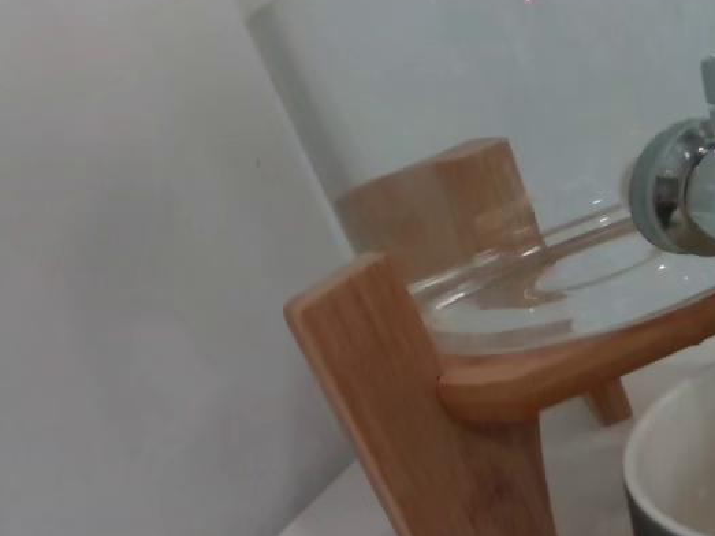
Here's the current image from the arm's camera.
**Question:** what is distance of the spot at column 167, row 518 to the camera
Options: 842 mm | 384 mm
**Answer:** 384 mm

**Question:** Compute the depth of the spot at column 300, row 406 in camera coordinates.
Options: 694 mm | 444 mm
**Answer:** 444 mm

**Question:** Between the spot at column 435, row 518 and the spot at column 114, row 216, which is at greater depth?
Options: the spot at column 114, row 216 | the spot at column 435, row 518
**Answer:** the spot at column 114, row 216

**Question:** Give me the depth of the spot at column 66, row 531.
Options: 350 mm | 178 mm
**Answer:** 350 mm

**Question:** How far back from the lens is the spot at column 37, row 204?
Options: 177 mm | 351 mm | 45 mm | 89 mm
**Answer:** 351 mm

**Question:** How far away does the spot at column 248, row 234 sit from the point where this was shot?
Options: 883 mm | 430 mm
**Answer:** 430 mm

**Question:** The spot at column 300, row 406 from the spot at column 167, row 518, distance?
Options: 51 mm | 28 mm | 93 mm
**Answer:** 93 mm

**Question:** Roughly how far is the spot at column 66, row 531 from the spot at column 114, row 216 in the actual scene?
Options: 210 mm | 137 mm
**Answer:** 137 mm

